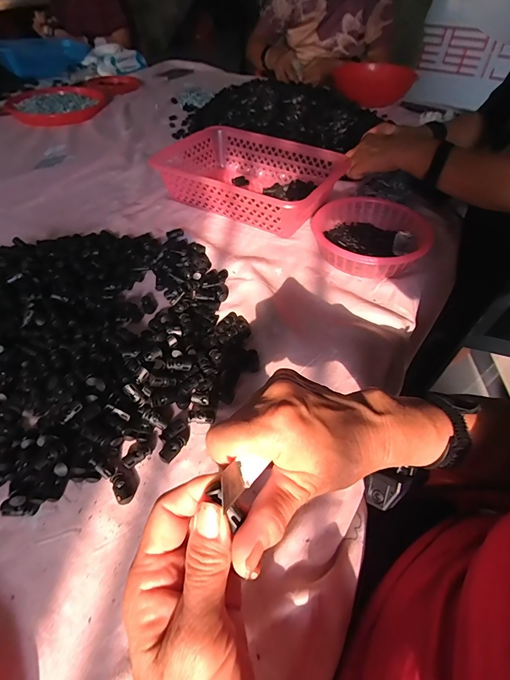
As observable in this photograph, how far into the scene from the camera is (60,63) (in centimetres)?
113.3

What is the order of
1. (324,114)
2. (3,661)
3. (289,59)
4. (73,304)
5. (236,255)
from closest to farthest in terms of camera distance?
(3,661)
(73,304)
(236,255)
(324,114)
(289,59)

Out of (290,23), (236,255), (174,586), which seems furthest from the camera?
(290,23)

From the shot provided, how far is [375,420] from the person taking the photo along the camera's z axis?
0.797 feet

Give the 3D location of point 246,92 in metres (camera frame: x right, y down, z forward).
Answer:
(-0.018, -0.548, 0.786)

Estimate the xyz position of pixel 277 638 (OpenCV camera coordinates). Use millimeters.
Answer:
(16, 213, 254)

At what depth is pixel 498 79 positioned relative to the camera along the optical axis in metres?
1.71

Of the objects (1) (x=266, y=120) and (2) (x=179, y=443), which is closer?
(2) (x=179, y=443)

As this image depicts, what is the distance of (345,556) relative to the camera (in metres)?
0.30

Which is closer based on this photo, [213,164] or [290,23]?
[213,164]

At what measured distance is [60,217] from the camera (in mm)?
625

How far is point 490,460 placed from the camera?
294 millimetres

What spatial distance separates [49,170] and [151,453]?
0.68 m

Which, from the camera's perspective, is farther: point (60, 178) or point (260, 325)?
point (60, 178)

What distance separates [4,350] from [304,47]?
1.25 metres

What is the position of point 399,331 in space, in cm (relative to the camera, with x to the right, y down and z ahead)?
(18.1, -1.1, 44.5)

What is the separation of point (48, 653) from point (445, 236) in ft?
2.26

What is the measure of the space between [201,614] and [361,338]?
0.34 metres

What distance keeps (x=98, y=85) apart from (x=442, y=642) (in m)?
1.35

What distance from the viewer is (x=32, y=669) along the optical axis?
0.24 m

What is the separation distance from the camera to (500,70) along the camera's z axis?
166.8 centimetres

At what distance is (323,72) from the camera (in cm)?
104.3

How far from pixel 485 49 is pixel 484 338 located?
1.65m
